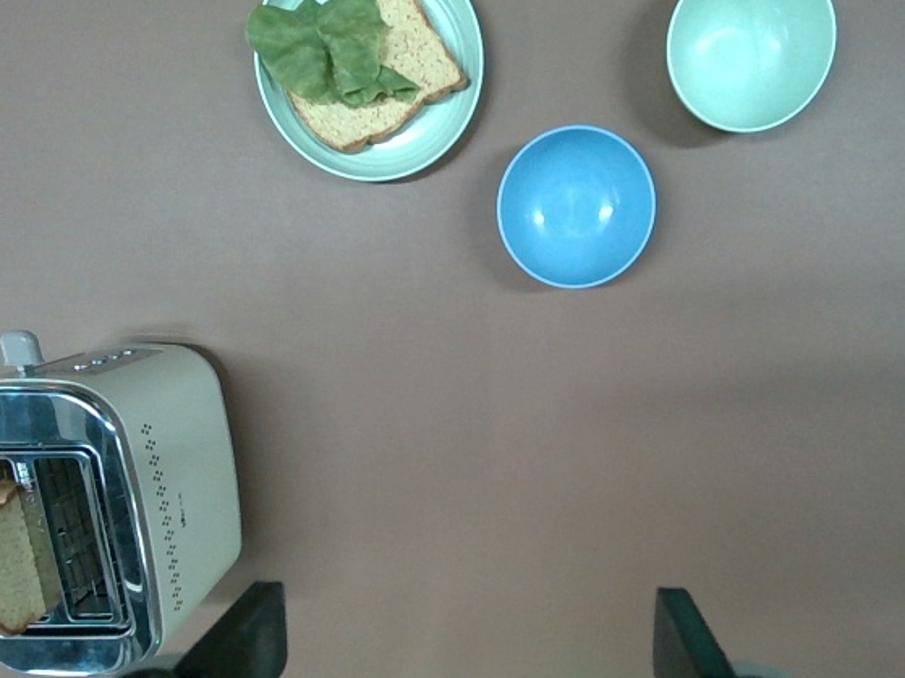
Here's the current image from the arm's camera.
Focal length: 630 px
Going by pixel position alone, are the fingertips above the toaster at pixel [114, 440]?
No.

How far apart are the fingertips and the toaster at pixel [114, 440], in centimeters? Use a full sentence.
The toaster lies roughly 41.0 centimetres from the fingertips.

